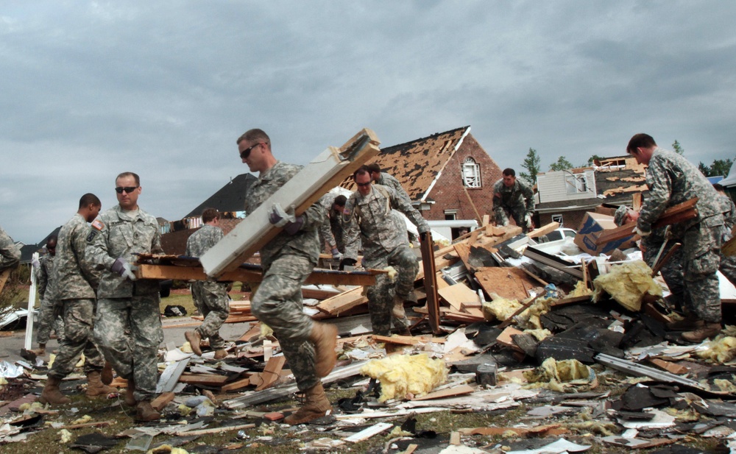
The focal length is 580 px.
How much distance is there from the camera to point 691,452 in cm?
299

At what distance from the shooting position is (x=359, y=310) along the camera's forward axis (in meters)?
9.01

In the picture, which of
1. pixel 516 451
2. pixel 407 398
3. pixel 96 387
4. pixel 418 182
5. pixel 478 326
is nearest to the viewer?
pixel 516 451

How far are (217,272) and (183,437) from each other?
44.5 inches

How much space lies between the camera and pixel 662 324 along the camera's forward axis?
6375mm

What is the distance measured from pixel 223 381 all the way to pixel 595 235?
7.78 metres

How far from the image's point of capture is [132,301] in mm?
4840

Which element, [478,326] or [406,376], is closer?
[406,376]

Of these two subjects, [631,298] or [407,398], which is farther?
[631,298]

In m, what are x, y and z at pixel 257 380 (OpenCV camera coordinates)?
(-1.11, 1.54, 5.88)

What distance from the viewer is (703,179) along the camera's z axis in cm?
597

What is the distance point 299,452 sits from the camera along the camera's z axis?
3402 mm

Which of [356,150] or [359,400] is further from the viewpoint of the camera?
[359,400]

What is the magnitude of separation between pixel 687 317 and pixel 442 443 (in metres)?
4.13

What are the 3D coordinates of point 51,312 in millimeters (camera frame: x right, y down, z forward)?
(-5027, 1354, 9242)

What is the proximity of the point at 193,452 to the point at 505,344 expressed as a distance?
353 centimetres

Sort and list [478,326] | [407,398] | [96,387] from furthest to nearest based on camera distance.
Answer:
[478,326]
[96,387]
[407,398]

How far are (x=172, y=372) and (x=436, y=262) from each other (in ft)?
17.3

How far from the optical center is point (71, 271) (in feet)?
20.4

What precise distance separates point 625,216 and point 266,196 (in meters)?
4.83

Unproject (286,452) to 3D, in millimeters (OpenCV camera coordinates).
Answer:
(-475, 1320, 3404)

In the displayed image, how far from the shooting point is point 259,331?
32.2 ft

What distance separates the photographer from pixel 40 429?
4.44 meters
